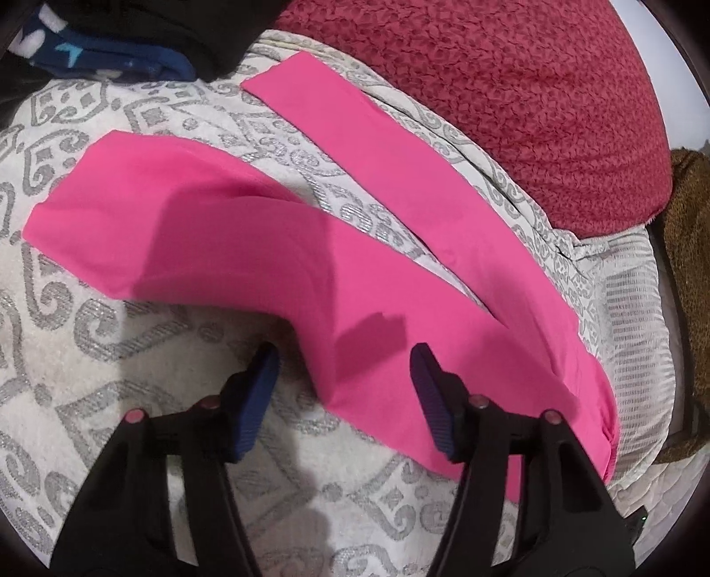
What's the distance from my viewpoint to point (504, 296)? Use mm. 254 mm.
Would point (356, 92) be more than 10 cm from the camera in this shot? Yep.
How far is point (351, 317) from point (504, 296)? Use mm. 201 mm.
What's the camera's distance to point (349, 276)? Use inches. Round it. 6 in.
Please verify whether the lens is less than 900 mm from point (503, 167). Yep.
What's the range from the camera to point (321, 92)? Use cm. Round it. 23 cm.
